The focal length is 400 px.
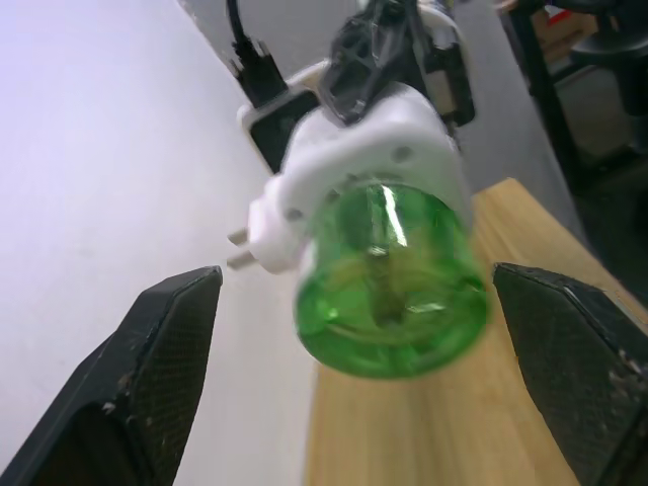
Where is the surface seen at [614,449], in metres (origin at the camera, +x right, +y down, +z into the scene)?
(0.046, 0.033, 0.061)

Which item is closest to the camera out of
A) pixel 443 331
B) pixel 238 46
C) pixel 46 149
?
pixel 443 331

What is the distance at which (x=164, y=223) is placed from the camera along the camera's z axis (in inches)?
13.55

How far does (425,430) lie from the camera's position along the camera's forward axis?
290 millimetres

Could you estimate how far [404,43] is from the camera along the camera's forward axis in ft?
0.443

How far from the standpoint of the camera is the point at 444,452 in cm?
26.8

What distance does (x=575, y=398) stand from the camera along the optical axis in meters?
0.071

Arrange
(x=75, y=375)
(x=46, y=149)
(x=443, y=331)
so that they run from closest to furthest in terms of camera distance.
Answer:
(x=75, y=375), (x=443, y=331), (x=46, y=149)

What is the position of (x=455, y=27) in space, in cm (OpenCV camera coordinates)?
(5.5, -8.7, 16.4)

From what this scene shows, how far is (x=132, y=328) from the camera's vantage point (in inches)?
2.71

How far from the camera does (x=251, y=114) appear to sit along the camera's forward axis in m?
0.197

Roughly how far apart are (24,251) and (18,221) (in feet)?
0.068

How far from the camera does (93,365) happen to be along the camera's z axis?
0.062 m

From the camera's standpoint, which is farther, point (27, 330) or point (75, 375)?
point (27, 330)

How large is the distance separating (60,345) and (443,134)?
0.229 meters

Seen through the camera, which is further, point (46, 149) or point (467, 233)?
point (46, 149)

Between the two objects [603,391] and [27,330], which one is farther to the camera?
[27,330]

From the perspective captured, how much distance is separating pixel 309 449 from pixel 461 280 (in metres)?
0.312

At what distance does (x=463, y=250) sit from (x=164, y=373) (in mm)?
71

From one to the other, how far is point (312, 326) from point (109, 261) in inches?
9.15

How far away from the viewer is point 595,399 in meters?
0.065

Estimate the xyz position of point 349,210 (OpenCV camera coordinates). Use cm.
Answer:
(0.7, -0.7, 10.3)

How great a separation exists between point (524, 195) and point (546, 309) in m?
0.407
